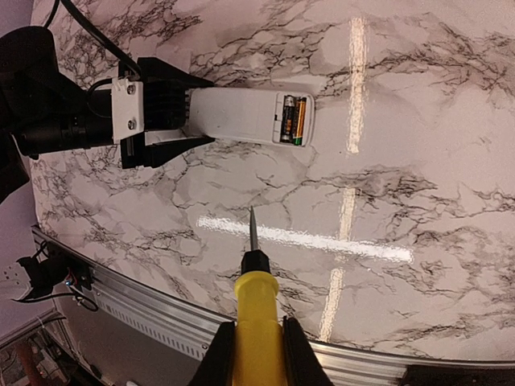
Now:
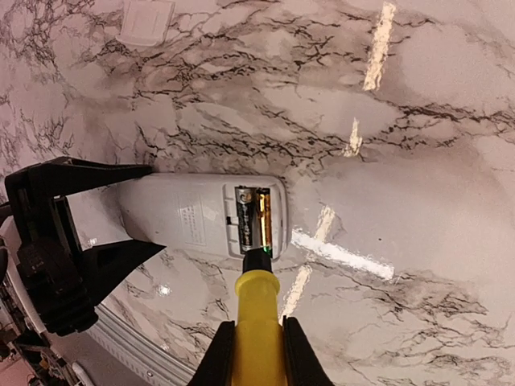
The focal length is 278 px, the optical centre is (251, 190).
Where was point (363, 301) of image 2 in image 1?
[346, 200]
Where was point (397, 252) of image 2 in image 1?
[353, 157]
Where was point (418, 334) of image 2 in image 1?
[394, 216]
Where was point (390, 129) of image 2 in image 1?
[325, 88]
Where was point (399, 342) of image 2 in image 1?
[384, 228]
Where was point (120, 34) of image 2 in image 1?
hidden
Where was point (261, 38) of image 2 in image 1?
[246, 59]
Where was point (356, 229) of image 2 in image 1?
[324, 150]
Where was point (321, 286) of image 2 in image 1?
[316, 197]
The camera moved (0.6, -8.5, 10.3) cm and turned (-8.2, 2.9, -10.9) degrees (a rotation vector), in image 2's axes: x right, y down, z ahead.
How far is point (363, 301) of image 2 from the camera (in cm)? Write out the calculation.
Same point in image 1: (346, 200)
Lens distortion: too large to triangulate
Estimated depth ≈ 16.3 cm
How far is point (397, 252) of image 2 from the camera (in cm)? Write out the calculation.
Same point in image 1: (353, 157)
Lens distortion: too large to triangulate
Estimated depth ≈ 14.6 cm
